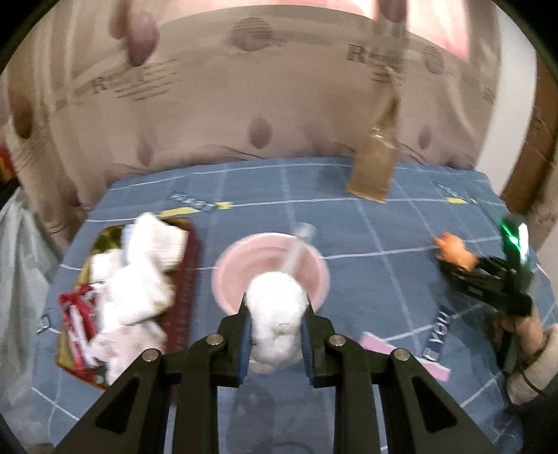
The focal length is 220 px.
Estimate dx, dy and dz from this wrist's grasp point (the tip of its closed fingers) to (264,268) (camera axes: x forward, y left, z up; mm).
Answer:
(94, 10, 5)

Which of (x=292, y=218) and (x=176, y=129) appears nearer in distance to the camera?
(x=292, y=218)

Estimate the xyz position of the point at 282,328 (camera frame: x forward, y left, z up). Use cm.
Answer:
(9.7, -0.4, -4.2)

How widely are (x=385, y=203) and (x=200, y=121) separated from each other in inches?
16.21

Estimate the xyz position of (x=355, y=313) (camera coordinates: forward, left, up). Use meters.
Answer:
(0.226, -0.093, -0.084)

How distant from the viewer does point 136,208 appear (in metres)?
0.370

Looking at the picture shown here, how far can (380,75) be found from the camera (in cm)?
31.5

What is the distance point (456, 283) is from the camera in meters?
0.236

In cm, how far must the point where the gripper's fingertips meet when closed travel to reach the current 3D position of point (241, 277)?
8.9

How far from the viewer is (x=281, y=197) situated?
0.371m

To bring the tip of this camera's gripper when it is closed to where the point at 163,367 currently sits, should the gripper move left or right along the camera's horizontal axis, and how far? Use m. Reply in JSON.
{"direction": "left", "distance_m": 0.041}

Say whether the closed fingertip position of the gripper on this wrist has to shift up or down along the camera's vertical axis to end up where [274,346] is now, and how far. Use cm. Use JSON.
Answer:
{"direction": "down", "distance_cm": 1.8}

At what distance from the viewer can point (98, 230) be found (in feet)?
1.069

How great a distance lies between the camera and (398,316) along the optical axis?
0.714ft

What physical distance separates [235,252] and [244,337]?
0.126m

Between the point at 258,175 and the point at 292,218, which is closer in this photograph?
the point at 292,218

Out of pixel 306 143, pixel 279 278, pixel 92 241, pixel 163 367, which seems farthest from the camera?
pixel 306 143

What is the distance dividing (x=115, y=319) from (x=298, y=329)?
209mm

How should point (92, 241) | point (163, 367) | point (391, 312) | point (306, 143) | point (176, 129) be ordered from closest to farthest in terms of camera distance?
point (163, 367), point (391, 312), point (92, 241), point (176, 129), point (306, 143)

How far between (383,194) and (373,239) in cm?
10.8

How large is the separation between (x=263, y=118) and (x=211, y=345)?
45.1 cm

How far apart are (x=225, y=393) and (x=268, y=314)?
14.6 cm

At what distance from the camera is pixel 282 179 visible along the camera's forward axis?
0.409 metres

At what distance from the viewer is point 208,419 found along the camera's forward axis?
0.039 meters

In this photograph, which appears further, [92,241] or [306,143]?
[306,143]

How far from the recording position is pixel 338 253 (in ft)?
0.940

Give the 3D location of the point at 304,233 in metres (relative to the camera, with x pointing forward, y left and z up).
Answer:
(0.196, -0.028, 0.006)
